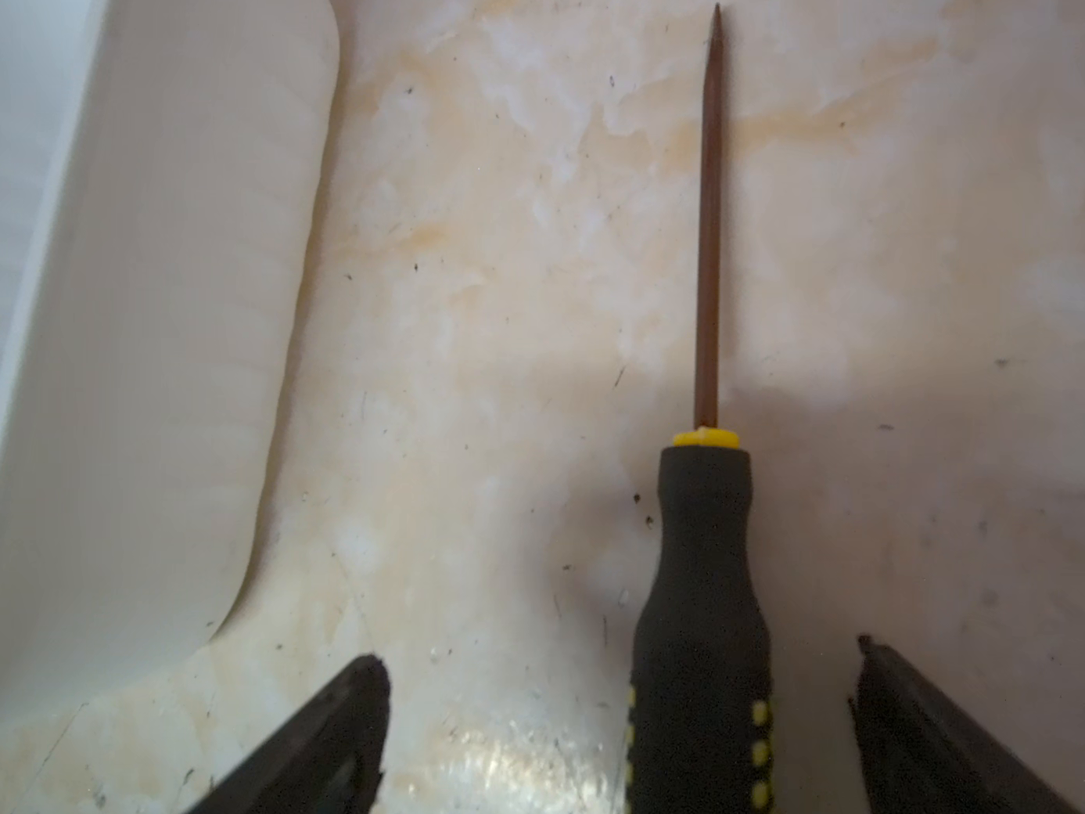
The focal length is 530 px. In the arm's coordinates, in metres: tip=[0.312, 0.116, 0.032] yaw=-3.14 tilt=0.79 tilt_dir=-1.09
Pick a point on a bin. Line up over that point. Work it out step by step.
Bin: at (65, 304)
Going straight down, the gripper lands at: (649, 666)
Offset right in the image ≈ -0.106 m
Offset up in the image ≈ 0.070 m
Image right, in the arm's axes = (cos(yaw), sin(yaw)) = (cos(-3.14), sin(-3.14)) = (-1.000, -0.002)
Image up, in the arm's axes = (-sin(yaw), cos(yaw)) = (0.002, -1.000)
Move = offset right × image right + offset up × image up = -0.106 × (-1.000, -0.002) + 0.070 × (0.002, -1.000) = (0.106, -0.070) m
Goal = tip + move = (0.312, 0.116) + (0.106, -0.070) = (0.418, 0.046) m
Distance to move = √(0.106² + (-0.070)²) = 0.127 m
Lined up already (within 0.02 m)? 0.127 ≥ 0.02, so no
